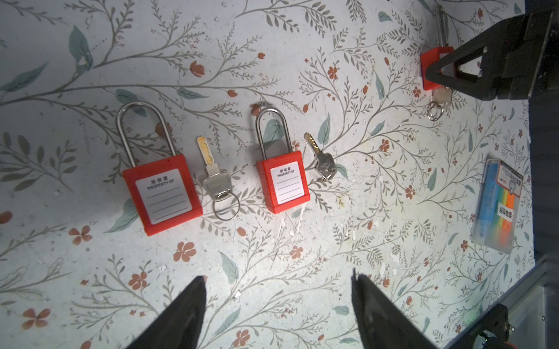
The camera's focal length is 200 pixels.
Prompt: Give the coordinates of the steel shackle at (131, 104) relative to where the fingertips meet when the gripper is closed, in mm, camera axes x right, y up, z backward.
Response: (-105, 98, -45)

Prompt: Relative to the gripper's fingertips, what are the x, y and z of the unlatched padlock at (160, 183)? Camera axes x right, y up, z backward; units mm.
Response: (-82, 45, -42)

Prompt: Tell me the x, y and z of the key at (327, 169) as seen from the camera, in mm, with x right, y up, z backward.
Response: (51, 6, -210)

